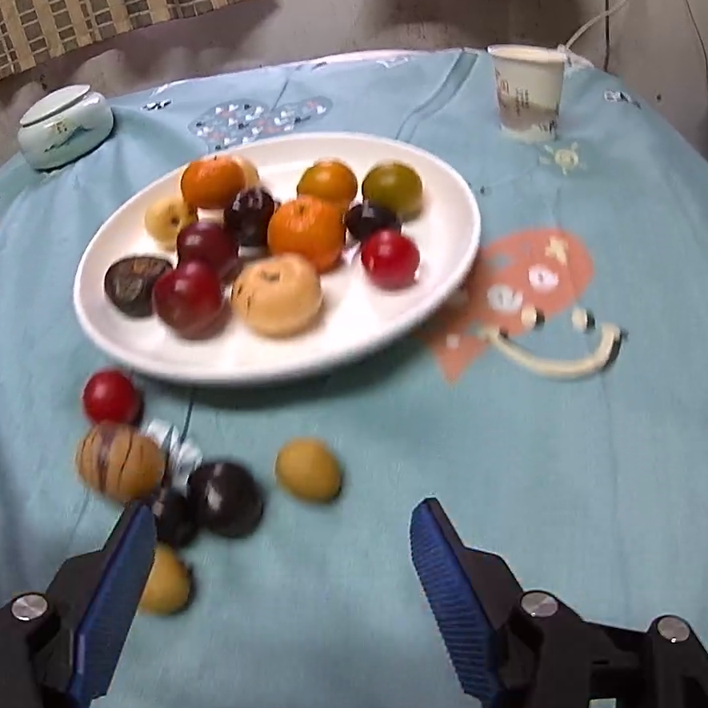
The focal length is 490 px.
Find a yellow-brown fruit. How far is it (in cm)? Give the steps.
Position in the image: (309, 470)
Edges: (275, 471), (343, 471)
Size in the image = 343 - 275 = 68 px
Physical size ≈ 2.8 cm
Distance from the camera = focal length * physical size / size in the image = 490 * 2.8 / 68 = 20.2 cm
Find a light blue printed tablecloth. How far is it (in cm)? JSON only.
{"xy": [612, 462], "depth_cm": 17.8}
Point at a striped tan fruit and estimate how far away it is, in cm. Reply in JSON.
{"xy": [121, 462], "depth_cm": 19.8}
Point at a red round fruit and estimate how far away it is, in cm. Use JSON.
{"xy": [112, 397], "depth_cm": 24.0}
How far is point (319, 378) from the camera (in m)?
0.24
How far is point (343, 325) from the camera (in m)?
0.26
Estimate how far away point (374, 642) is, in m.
0.16
